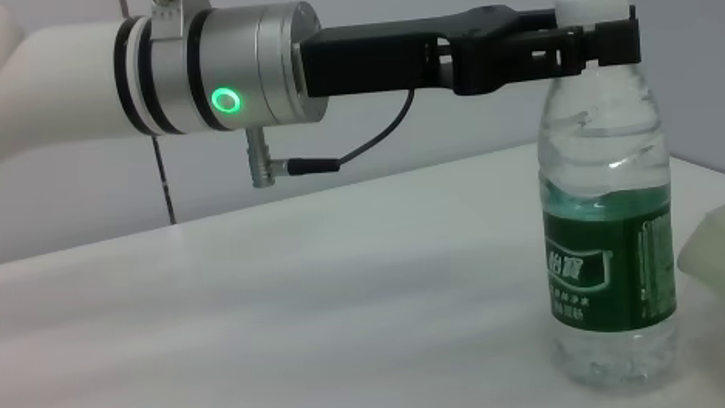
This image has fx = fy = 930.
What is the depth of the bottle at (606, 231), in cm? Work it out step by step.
Physical size ≈ 14.3 cm
Opposite edges: (599, 66), (614, 386)
Apparent size = √((614 − 599)² + (386 − 66)²) = 320 px
Depth = focal length × physical size / apparent size = 930 × 14.3 / 320 = 41.6 cm
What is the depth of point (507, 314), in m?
0.512
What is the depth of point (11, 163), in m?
0.746
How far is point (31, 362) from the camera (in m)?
0.527
